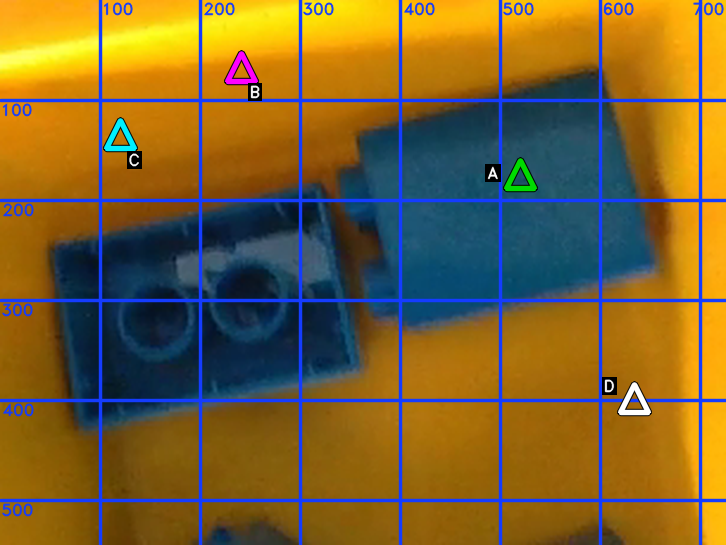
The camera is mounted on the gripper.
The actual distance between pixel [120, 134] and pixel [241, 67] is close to 28 millimeters.
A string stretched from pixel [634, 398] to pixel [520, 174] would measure 52 millimeters.
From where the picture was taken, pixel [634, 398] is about 167 millimeters away.
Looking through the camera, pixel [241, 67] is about 114 millimeters away.
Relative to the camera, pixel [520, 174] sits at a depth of 139 millimeters.
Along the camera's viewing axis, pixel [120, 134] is 132 millimeters out.
